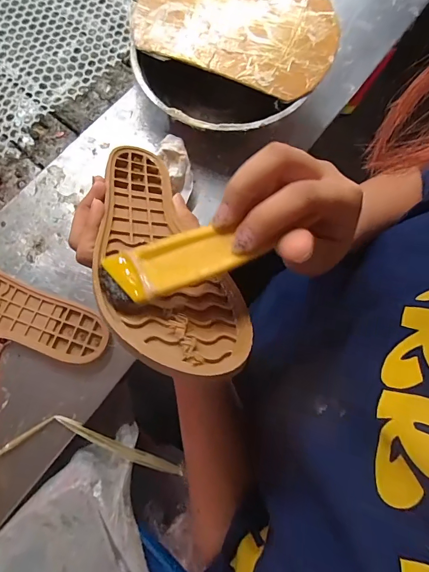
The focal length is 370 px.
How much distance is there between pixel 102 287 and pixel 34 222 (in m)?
0.259

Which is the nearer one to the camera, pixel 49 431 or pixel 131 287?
pixel 131 287

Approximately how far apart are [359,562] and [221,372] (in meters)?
0.093

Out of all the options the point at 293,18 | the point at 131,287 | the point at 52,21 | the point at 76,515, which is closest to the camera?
the point at 131,287

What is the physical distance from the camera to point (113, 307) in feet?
0.670

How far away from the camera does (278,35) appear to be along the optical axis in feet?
1.297

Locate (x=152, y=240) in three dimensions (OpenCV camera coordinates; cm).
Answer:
(-4.6, -3.7, 25.9)

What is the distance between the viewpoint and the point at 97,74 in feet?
1.537

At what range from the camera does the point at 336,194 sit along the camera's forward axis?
19.7 centimetres

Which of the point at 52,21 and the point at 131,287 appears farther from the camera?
the point at 52,21

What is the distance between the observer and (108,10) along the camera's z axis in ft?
1.582

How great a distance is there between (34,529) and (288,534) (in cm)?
23.9

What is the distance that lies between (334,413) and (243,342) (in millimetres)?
71

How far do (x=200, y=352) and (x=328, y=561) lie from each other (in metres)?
0.106

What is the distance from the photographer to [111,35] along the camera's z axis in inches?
18.83

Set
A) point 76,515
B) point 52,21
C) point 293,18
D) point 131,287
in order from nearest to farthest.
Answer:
1. point 131,287
2. point 76,515
3. point 293,18
4. point 52,21

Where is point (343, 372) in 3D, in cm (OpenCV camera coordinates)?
(7.5, 4.6, 24.4)

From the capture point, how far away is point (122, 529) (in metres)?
0.352

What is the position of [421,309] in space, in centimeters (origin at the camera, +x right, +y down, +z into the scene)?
(11.3, 0.7, 22.2)

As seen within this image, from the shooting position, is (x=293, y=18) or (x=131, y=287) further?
(x=293, y=18)

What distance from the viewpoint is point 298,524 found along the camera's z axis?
0.741 ft

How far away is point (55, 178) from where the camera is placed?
416 millimetres

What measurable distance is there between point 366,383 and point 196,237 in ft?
0.407
